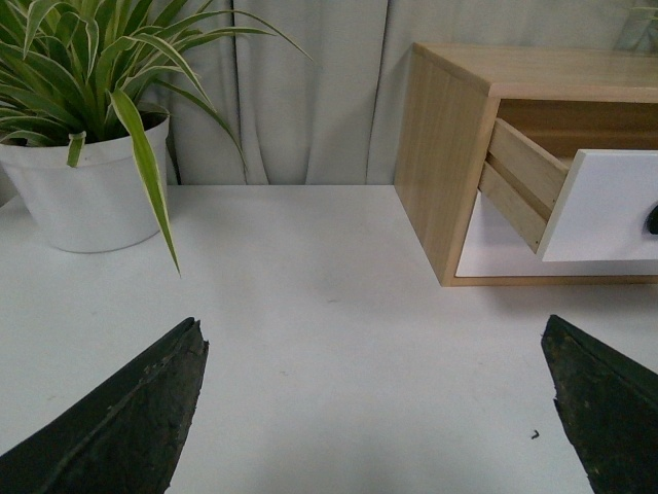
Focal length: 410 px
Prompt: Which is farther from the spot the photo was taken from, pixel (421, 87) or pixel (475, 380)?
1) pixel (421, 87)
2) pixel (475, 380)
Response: 1) pixel (421, 87)

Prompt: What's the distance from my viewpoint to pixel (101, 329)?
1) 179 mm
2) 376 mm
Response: 2) 376 mm

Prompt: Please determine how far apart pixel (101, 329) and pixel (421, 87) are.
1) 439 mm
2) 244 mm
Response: 1) 439 mm

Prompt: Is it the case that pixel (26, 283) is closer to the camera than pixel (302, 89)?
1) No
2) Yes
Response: 2) Yes

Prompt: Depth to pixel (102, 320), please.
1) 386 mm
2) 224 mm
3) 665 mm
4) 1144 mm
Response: 1) 386 mm

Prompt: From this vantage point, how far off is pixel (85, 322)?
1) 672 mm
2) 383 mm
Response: 2) 383 mm

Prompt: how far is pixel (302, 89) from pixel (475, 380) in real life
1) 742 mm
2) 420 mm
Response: 2) 420 mm

